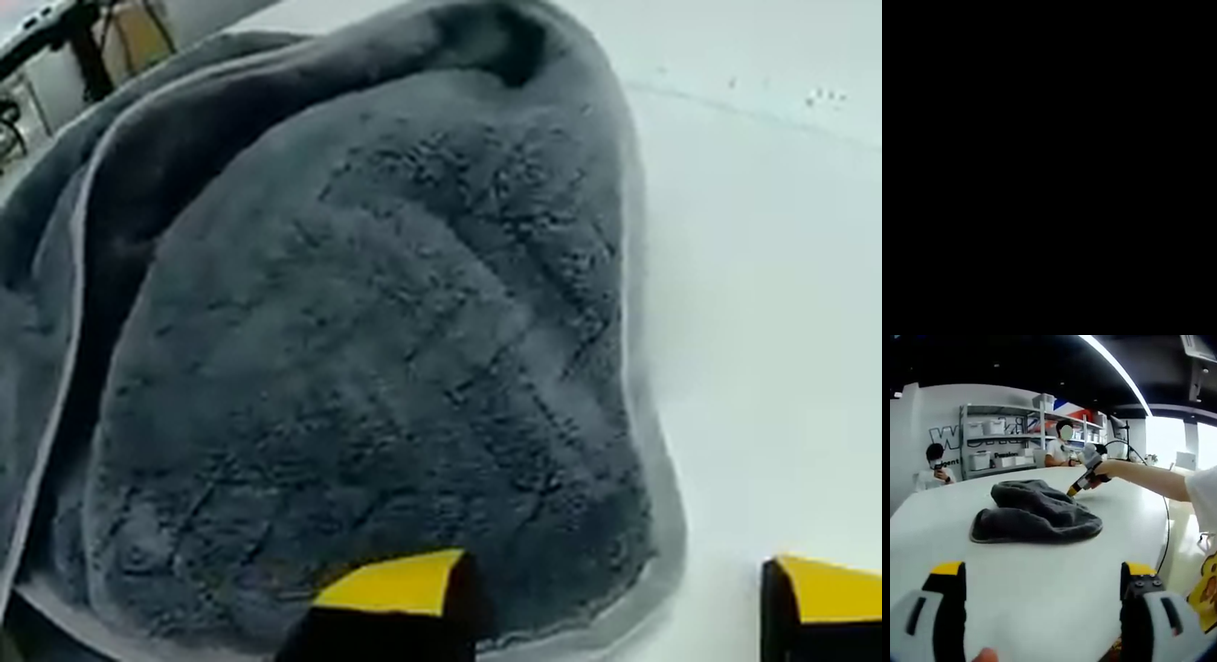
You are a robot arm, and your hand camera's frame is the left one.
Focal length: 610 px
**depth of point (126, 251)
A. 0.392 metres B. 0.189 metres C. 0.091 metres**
B

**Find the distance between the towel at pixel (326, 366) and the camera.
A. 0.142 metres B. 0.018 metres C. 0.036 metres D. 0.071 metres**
A

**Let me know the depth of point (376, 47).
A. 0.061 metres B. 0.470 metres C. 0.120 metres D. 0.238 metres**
D

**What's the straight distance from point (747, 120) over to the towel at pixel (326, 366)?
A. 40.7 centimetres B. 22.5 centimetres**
B

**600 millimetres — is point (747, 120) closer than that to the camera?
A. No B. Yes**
B

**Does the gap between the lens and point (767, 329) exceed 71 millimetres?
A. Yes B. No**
A

